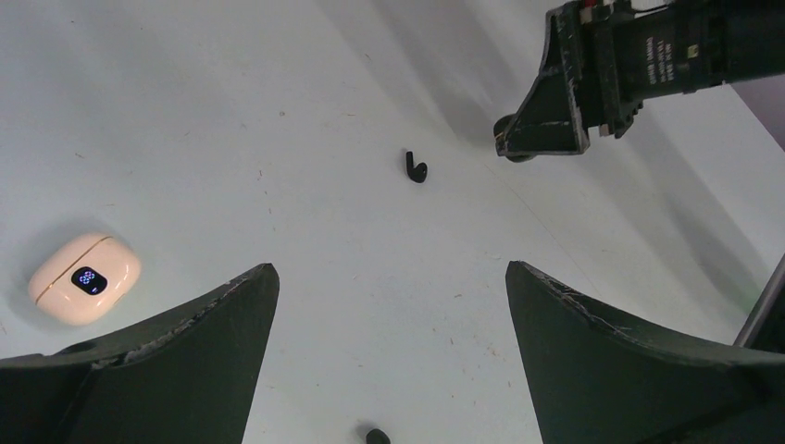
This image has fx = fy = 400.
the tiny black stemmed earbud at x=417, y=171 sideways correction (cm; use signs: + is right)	+2.2
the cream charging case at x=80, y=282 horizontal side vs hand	left
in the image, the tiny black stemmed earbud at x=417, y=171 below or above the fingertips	above
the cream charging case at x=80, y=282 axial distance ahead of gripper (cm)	4.2
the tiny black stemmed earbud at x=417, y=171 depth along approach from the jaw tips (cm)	17.5
